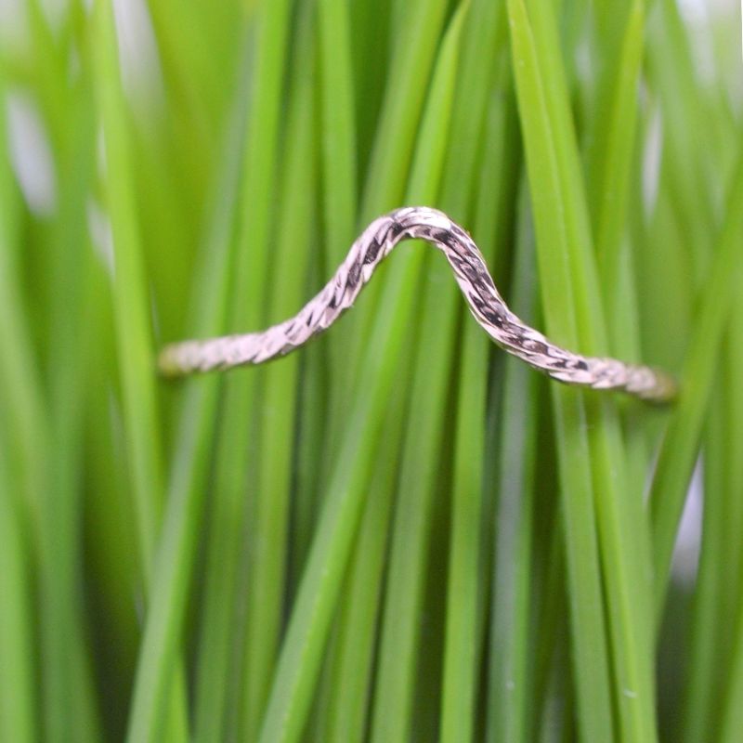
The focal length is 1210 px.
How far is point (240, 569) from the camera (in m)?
0.05
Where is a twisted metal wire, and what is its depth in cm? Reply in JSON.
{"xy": [472, 292], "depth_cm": 4.2}
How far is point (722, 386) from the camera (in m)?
0.05
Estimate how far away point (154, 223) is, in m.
0.06
